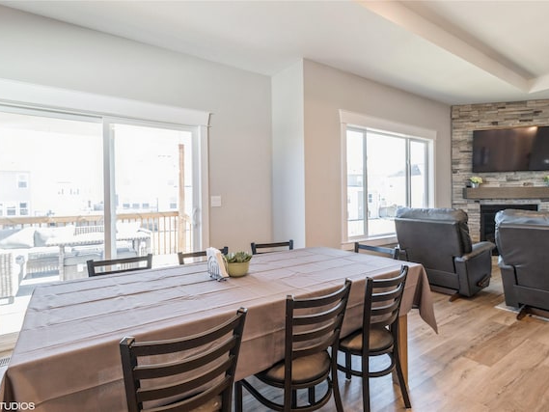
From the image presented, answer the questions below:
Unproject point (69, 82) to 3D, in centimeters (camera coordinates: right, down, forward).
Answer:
(-190, -114, 273)

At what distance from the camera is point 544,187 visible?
5.59 metres

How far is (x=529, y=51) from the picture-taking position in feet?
13.4

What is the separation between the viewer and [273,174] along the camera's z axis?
404 cm

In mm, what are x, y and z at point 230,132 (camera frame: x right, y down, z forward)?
(-555, -909, 3714)

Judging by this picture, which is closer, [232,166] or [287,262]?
[287,262]

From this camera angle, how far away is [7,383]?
896mm

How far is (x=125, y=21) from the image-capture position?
2711 mm

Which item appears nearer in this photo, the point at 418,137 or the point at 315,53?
the point at 315,53

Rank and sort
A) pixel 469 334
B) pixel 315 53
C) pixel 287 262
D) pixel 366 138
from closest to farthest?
pixel 287 262 → pixel 469 334 → pixel 315 53 → pixel 366 138

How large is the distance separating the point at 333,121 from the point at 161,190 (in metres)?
2.30

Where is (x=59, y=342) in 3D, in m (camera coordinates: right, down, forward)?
(-0.78, 0.49, 1.06)

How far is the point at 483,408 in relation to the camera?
1.84 meters

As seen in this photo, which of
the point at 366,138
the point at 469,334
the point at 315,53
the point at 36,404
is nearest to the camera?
the point at 36,404

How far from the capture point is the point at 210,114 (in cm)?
355

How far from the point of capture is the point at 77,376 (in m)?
1.00

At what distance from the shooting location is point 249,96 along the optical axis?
12.7 feet

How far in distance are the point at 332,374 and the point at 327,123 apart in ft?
9.79

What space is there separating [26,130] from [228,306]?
2672 mm

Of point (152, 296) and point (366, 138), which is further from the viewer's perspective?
point (366, 138)

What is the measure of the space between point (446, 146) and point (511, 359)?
4.39 m

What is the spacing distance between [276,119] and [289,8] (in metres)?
1.50

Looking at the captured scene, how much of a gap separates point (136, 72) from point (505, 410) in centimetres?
402
